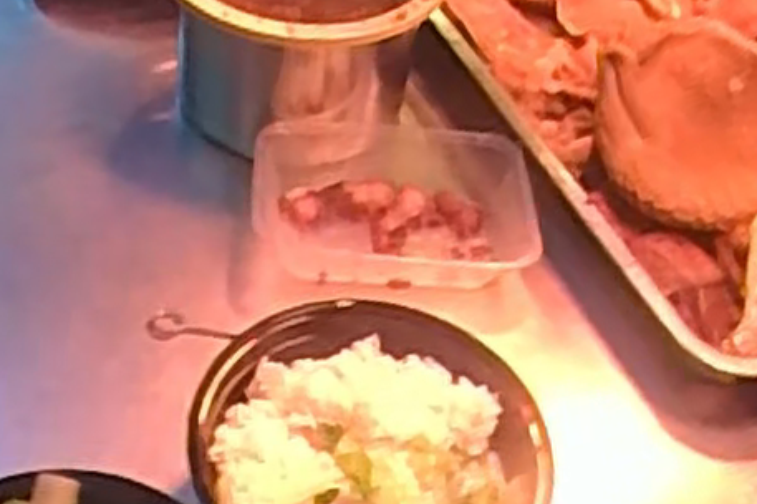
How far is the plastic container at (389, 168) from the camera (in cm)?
74.1
